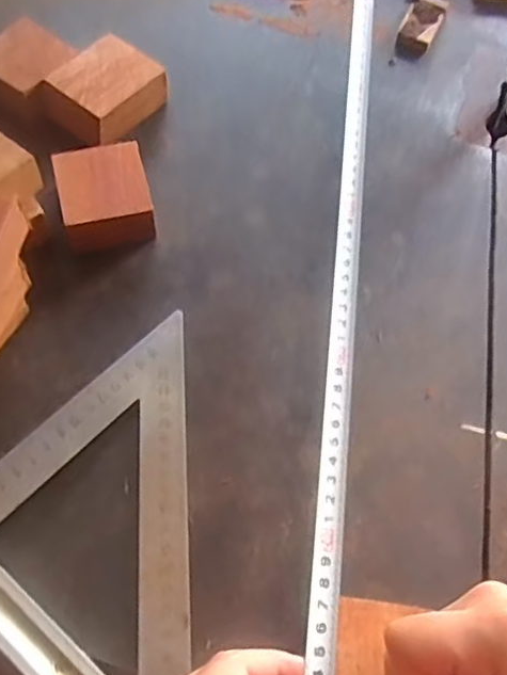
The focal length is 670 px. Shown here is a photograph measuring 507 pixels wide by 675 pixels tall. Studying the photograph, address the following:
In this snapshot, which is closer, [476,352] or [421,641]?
[421,641]

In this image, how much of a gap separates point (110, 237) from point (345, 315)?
0.501 feet

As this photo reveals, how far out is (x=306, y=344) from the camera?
1.327 ft

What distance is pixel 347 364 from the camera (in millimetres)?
367

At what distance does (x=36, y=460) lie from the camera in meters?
0.354

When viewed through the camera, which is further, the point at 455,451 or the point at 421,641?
the point at 455,451

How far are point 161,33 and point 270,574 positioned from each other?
0.413 metres

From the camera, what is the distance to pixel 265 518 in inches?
13.95

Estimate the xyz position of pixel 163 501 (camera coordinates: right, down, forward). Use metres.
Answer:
(-0.048, 0.088, 0.355)

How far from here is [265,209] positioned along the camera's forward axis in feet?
1.476

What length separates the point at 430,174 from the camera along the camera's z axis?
0.480 meters

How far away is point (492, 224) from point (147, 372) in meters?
0.255

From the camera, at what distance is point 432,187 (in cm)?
47.5

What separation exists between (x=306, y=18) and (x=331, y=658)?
0.472 m

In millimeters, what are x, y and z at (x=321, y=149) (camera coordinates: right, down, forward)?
(48, -133, 479)

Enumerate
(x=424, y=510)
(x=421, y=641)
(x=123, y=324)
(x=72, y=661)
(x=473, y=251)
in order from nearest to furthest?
(x=421, y=641), (x=72, y=661), (x=424, y=510), (x=123, y=324), (x=473, y=251)

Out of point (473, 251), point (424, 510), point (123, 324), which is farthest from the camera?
point (473, 251)

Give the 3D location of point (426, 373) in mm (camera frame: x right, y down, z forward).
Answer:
(104, 22, 403)

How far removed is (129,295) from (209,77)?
7.57 inches

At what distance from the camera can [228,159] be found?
1.539 feet

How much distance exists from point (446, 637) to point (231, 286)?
24.3 cm

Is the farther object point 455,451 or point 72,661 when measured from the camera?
point 455,451

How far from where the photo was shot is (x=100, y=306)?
0.412m
